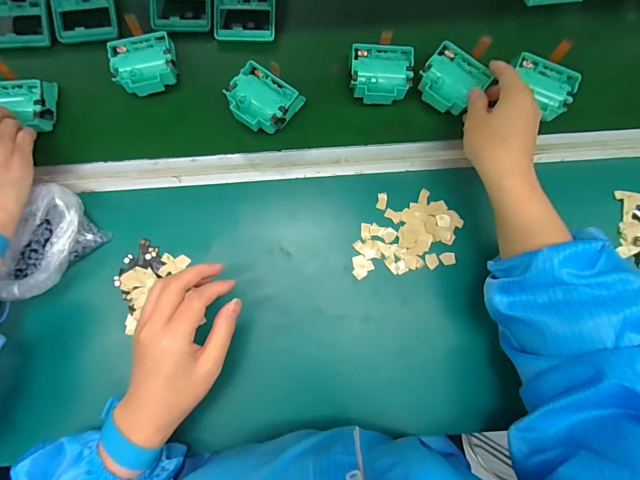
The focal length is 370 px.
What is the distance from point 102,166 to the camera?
438 mm

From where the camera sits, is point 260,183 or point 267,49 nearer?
point 260,183

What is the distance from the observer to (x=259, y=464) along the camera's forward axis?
28.4 cm

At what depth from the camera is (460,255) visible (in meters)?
0.443

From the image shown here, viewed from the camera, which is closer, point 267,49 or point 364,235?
point 364,235

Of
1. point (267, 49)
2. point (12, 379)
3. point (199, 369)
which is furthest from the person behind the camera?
point (267, 49)

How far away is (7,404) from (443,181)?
564mm

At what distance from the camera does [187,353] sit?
0.984 ft

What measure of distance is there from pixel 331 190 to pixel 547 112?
0.269m

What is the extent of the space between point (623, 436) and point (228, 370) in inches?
13.80

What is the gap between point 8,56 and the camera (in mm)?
478

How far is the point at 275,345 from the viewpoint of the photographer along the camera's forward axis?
16.80 inches

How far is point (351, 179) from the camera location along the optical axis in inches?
17.97

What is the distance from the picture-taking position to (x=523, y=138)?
1.233ft

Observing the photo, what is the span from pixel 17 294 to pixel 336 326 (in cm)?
34.0

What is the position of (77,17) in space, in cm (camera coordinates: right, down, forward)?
(-32.9, -30.1, 47.6)

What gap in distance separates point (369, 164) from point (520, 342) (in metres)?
0.253

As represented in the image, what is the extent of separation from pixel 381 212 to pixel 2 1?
57.8 cm

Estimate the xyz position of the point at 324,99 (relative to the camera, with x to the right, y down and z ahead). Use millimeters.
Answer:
(5, -182, 476)

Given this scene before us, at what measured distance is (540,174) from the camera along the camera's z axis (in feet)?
1.680

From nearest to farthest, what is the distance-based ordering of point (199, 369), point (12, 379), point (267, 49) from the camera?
1. point (199, 369)
2. point (12, 379)
3. point (267, 49)

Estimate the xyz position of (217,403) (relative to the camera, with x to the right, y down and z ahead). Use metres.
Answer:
(-0.117, 0.185, 0.409)
